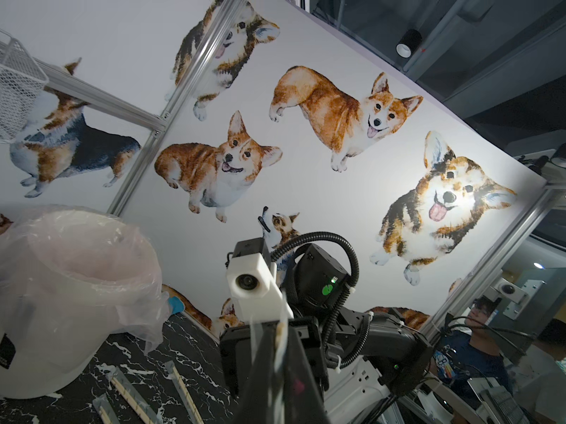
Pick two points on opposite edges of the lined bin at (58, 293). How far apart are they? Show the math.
Physical size ~ 23.8 cm
Edges: (26, 209), (88, 362)
Size in the image = sqrt((88 - 26)**2 + (362 - 209)**2) = 165 px
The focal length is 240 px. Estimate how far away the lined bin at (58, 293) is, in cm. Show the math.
Depth = focal length * physical size / size in the image = 240 * 23.8 / 165 = 34.6 cm
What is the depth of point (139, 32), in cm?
55.5
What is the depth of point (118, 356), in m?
0.525
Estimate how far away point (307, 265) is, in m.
0.296
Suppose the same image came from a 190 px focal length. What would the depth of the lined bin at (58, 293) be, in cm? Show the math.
Depth = focal length * physical size / size in the image = 190 * 23.8 / 165 = 27.4 cm
